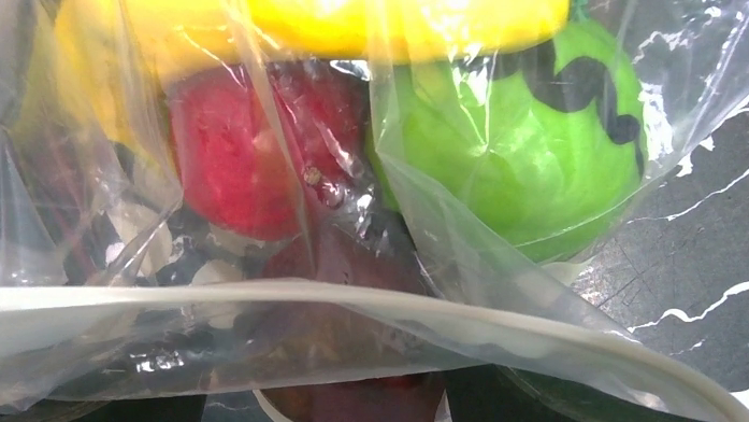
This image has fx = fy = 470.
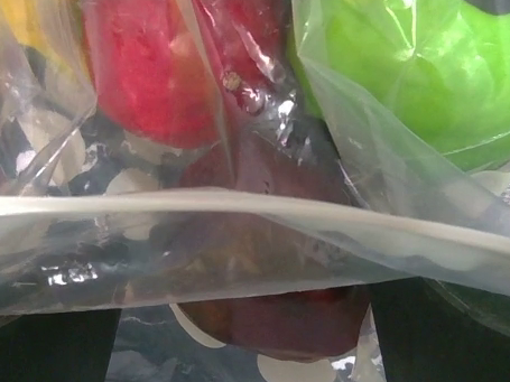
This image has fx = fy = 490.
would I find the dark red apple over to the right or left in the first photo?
Left.

